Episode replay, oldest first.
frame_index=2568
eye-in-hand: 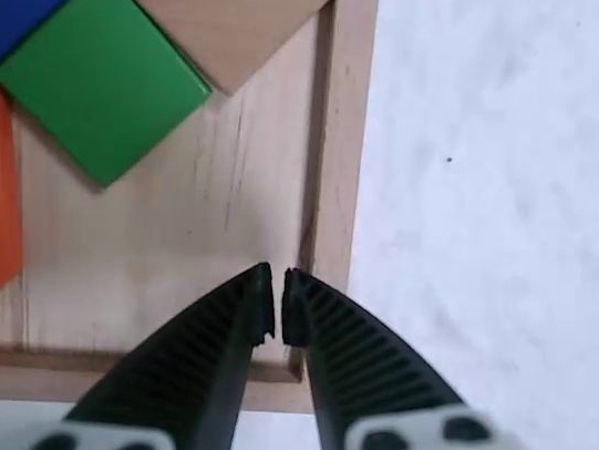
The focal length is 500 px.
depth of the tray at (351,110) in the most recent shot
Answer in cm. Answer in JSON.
{"result_cm": 12.1}
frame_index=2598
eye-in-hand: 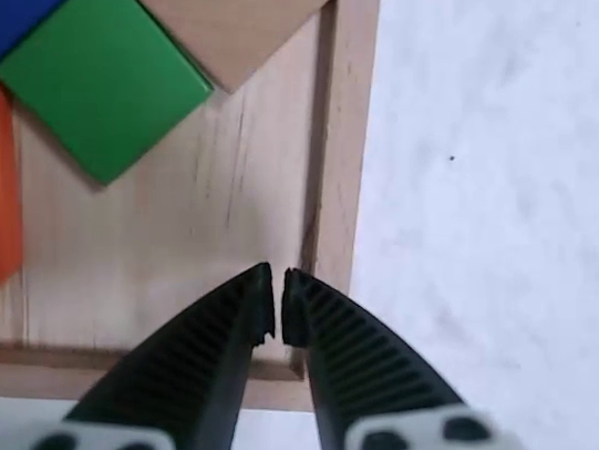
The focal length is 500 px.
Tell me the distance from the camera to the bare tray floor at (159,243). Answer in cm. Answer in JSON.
{"result_cm": 13.4}
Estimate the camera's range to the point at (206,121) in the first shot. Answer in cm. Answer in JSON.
{"result_cm": 12.5}
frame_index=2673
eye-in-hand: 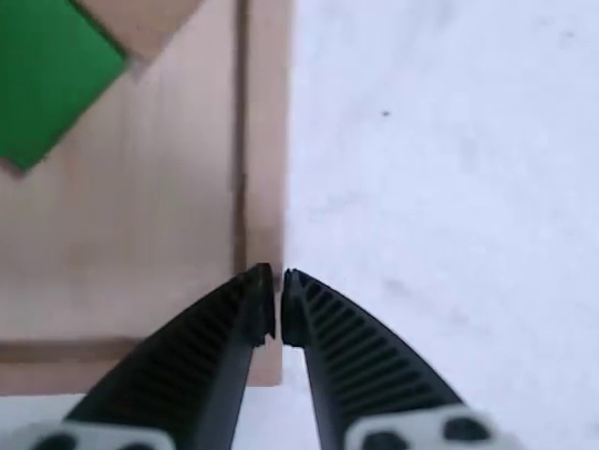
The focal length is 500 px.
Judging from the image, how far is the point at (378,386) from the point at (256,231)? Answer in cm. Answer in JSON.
{"result_cm": 6.3}
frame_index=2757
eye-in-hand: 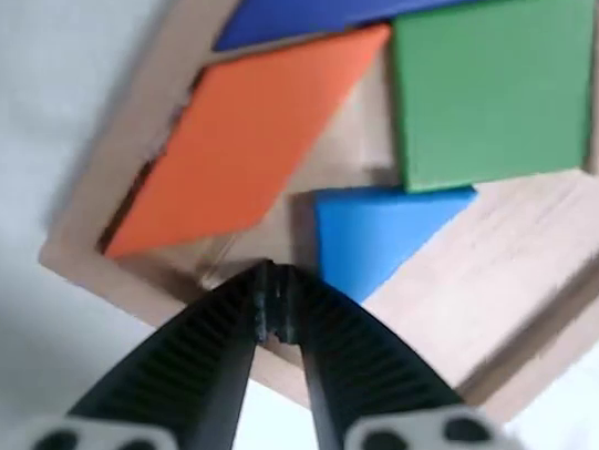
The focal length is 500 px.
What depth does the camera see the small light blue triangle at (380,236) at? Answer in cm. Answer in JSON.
{"result_cm": 11.2}
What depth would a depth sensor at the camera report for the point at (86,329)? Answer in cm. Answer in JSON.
{"result_cm": 12.7}
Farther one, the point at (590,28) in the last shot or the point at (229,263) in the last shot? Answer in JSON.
{"result": "point at (229,263) in the last shot"}
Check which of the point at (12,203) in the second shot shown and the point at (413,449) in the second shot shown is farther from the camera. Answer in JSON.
{"result": "point at (12,203) in the second shot shown"}
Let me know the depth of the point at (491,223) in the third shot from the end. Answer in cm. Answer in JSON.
{"result_cm": 13.9}
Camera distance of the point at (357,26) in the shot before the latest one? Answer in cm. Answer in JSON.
{"result_cm": 12.7}
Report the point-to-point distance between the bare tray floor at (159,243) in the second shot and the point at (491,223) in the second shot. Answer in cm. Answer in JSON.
{"result_cm": 9.0}
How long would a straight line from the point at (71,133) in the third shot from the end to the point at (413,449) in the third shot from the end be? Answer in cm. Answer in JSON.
{"result_cm": 9.7}
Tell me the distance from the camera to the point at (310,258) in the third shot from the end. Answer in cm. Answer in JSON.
{"result_cm": 13.7}
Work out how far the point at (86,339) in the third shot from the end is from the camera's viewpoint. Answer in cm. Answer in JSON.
{"result_cm": 14.0}
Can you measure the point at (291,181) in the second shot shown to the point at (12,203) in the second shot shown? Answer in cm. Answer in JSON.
{"result_cm": 7.0}
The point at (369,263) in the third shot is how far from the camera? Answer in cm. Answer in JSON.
{"result_cm": 14.7}
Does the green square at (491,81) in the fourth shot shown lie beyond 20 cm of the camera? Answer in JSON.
{"result": false}
